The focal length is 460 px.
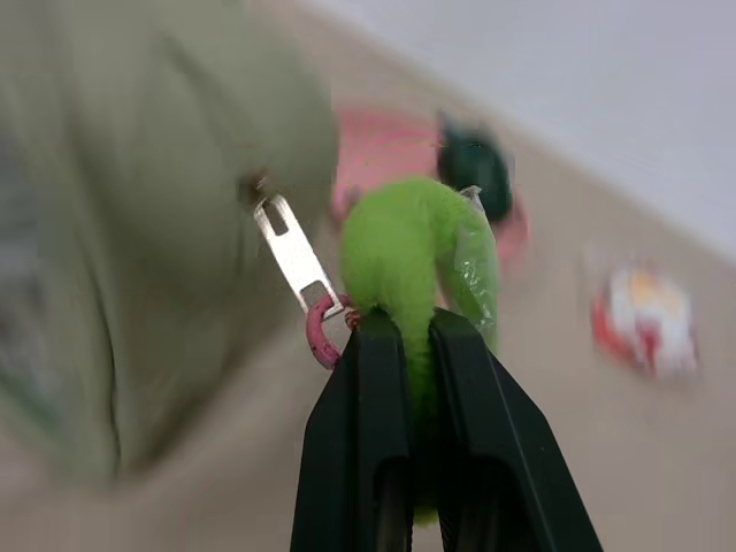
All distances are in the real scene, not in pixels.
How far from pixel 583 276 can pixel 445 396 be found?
0.347 meters

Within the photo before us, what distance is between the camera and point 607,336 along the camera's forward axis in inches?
13.20

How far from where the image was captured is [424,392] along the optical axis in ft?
0.246

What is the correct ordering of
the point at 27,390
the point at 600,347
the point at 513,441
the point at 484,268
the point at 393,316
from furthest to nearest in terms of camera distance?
the point at 600,347
the point at 27,390
the point at 484,268
the point at 393,316
the point at 513,441

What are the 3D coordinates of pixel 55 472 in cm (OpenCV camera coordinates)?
(-10.9, 7.0, 16.1)

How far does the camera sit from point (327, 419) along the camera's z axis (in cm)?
6.6

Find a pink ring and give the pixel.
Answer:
(320, 336)

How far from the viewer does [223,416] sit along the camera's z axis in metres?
0.196

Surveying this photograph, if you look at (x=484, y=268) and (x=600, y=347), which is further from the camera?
(x=600, y=347)

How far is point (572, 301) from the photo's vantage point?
1.138 ft

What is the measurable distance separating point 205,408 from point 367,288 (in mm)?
129

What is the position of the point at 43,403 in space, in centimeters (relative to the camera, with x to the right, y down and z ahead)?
(-11.8, 4.7, 16.7)

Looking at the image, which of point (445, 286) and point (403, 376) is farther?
point (445, 286)

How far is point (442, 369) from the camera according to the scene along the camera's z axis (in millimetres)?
72

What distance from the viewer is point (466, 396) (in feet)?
0.217

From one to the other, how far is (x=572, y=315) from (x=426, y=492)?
0.303 meters

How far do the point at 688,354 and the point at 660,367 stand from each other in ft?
0.130

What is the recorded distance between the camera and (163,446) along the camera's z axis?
0.176m
